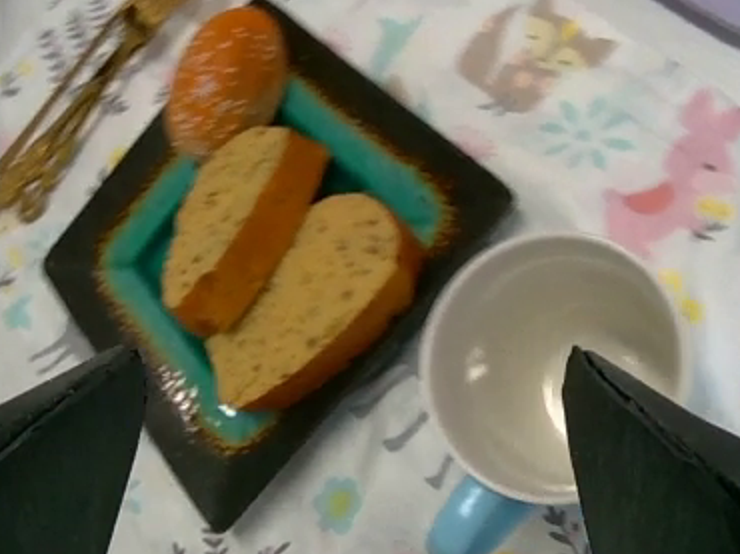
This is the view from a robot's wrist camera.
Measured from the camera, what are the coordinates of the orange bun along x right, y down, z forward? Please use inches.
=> -3.0, -4.2, 15.4
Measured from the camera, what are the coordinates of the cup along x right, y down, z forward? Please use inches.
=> 2.0, 0.2, 10.3
